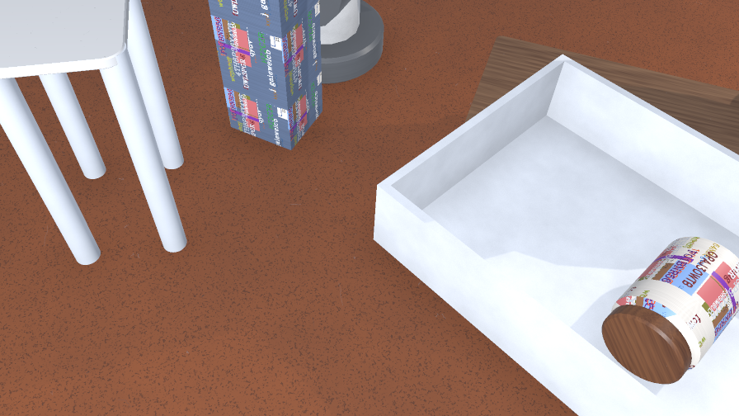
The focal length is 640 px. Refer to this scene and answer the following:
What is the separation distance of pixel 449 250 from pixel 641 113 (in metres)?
0.253

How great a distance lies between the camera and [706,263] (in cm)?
49.1

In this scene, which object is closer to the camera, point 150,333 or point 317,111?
point 150,333

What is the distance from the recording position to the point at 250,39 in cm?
56.5

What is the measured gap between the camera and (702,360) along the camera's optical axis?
51.7 centimetres

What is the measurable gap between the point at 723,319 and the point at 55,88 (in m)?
0.557

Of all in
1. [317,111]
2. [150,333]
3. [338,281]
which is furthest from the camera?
[317,111]

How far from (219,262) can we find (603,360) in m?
0.322

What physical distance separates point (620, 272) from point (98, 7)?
1.535 ft

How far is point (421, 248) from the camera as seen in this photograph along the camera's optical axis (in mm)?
529

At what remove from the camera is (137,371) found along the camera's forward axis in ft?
1.633

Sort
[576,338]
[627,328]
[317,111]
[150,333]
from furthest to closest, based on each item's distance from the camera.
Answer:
[317,111] > [150,333] > [627,328] > [576,338]

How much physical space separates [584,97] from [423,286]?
260 millimetres

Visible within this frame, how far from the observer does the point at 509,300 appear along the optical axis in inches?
18.67

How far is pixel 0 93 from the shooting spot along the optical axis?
16.14 inches

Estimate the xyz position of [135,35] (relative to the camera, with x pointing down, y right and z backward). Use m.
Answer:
(-0.136, -0.185, -0.511)

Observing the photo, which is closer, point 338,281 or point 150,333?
point 150,333

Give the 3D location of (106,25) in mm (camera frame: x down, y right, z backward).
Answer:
(-121, -173, -425)

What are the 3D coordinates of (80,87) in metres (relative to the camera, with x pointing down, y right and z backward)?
(-0.132, -0.315, -0.702)

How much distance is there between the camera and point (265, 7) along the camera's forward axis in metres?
0.530

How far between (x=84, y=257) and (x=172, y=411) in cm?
16.2

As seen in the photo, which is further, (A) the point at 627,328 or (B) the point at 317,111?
(B) the point at 317,111

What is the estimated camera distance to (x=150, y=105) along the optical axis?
22.31 inches
